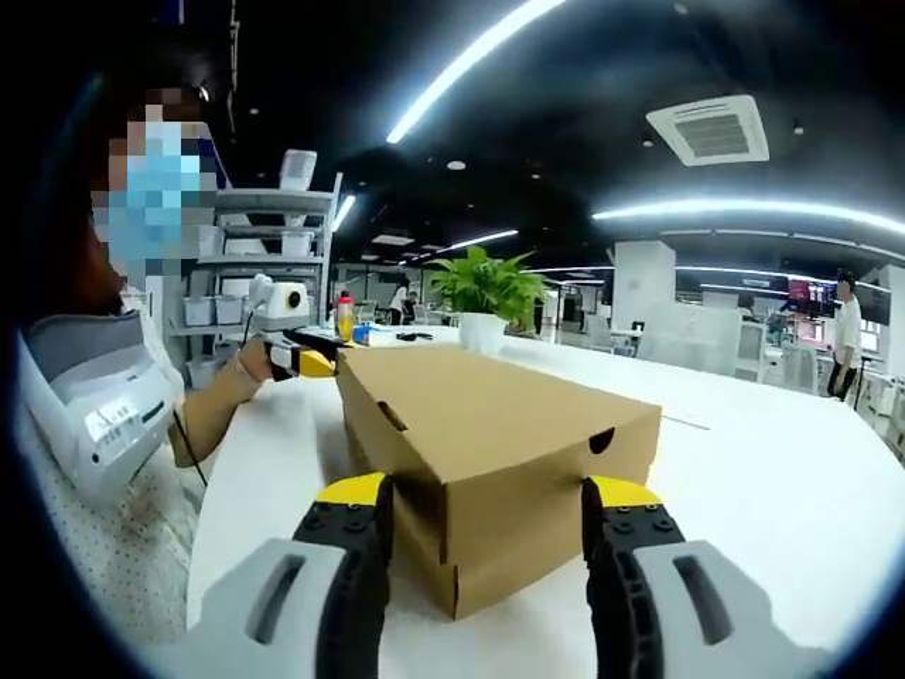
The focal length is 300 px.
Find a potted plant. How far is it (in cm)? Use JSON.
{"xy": [485, 289], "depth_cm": 87.6}
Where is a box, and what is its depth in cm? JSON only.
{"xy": [488, 444], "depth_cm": 10.9}
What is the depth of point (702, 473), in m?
0.22
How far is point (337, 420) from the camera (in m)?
0.34
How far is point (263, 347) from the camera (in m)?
0.33
